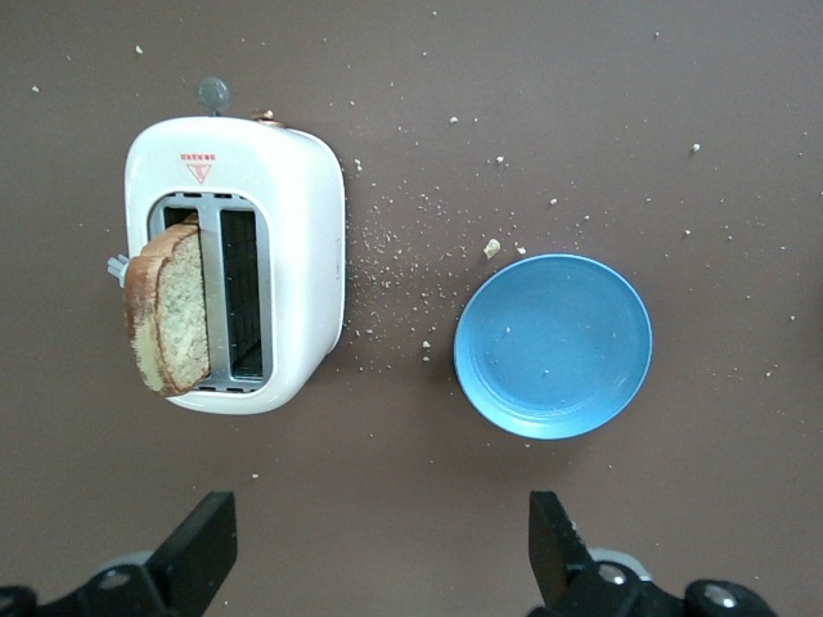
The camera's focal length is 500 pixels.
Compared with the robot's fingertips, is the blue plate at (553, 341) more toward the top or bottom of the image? top
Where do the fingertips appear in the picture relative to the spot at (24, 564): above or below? above
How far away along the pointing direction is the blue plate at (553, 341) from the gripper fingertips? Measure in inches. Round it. 14 in
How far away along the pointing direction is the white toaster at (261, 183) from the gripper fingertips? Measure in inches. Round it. 7 in
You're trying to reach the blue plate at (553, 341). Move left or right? right
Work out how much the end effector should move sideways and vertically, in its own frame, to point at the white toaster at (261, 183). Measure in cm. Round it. 9 cm to the left, 14 cm up
